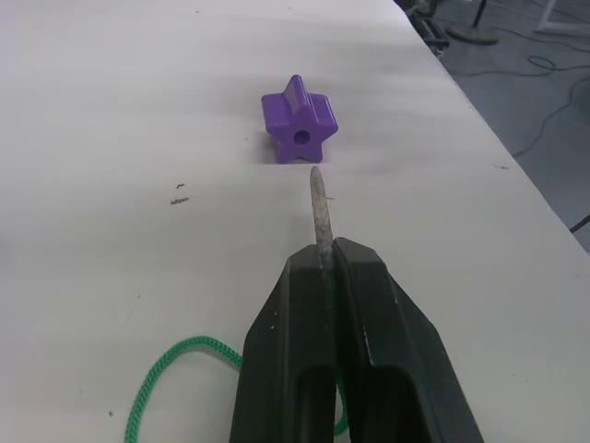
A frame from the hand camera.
[request] Please compare pixel x=459, y=118 and the small purple star-shaped plastic block seen at x=299, y=120 and say which is nearer to the camera.
[reply] The small purple star-shaped plastic block seen at x=299, y=120
[request] what is distance of pixel x=284, y=278 to the camera
[reply] 7.7 centimetres
[request] between pixel x=130, y=371 and pixel x=302, y=145 which is further from camera
[reply] Pixel x=302, y=145
[request] What's the straight distance from the small purple star-shaped plastic block seen at x=299, y=120 over to pixel x=98, y=379?
[reply] 12.1 centimetres
[request] Going by depth from the camera, is pixel x=211, y=373 the nearer one relative to pixel x=368, y=310?
[reply] No
[request] For this image, determine the depth of pixel x=98, y=379.
[reply] 9.7 centimetres
[request] what is distance between pixel x=459, y=118 and pixel x=211, y=373
[reply] 20.0 centimetres
[request] Please estimate how far pixel x=284, y=278 lies from pixel x=368, y=310.
[reply] 1.9 centimetres
